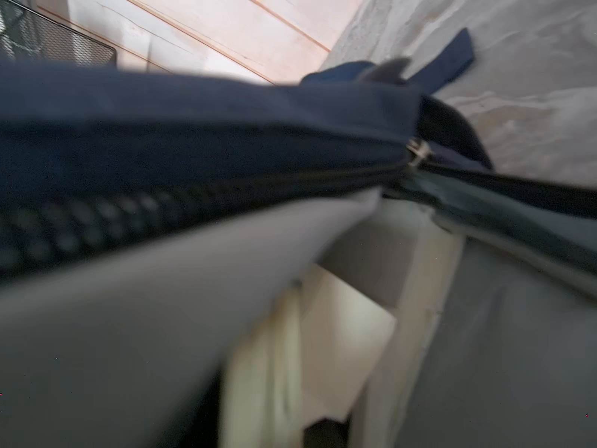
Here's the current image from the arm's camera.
### How far away does the spot at (355,414) sit from the point where this was shot in mm?
approximately 93 millimetres

### Depth order question: does the spot at (480,111) come after the spot at (550,97) going away from the camera?
yes

### Checking: how far is the spot at (455,58) from my camera right now in mm?
approximately 173 millimetres

### how far is the spot at (550,97) from the spot at (455,58) in real life
Use mm.
approximately 63 millimetres

### Estimate the camera's range to the spot at (274,40). Use mm.
approximately 349 millimetres

### How far is the spot at (543,81) from where the picture was taken in mm?
approximately 134 millimetres

### The spot at (330,392) is how far from the camera in mm?
approximately 70 millimetres

